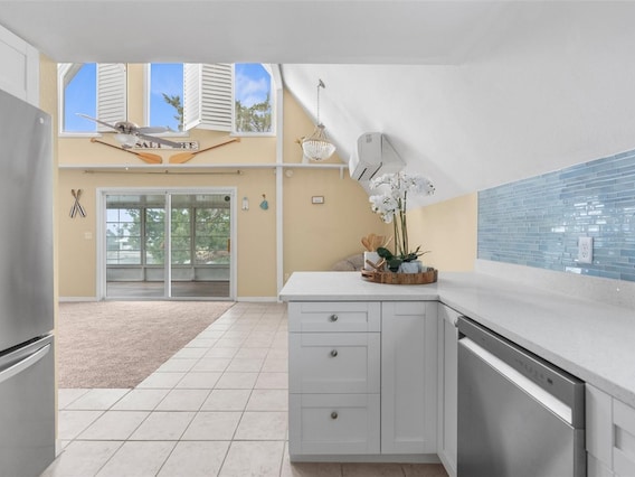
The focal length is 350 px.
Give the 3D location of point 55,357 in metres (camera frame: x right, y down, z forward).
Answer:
(-1.31, 0.59, 1.74)

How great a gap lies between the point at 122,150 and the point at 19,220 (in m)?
5.11

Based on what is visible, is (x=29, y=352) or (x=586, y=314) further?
(x=29, y=352)

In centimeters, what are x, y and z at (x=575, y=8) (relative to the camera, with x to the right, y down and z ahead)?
(81, -72, 109)

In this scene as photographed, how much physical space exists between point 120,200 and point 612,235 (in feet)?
21.4

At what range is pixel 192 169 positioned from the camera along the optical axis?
228 inches

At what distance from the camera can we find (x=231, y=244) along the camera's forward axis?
5.83 meters

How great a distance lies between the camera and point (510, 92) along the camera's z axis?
5.13 feet

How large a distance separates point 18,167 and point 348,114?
9.97ft

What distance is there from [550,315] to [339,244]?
4.66m

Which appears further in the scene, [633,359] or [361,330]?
[361,330]

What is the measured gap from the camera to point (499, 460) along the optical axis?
1077 mm

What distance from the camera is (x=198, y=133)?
19.1 ft

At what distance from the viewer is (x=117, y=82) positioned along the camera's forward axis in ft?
18.9

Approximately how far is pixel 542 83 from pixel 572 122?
0.20m

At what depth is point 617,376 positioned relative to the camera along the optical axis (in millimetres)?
700

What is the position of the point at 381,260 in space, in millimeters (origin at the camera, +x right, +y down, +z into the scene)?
(401, 136, 2158)

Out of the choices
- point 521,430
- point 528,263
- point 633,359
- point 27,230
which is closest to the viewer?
point 633,359

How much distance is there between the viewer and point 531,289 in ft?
5.76

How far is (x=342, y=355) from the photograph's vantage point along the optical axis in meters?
1.66

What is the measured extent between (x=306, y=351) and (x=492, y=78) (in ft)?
5.03

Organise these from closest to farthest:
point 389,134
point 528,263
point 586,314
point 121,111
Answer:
point 586,314 < point 528,263 < point 389,134 < point 121,111

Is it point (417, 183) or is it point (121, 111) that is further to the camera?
point (121, 111)
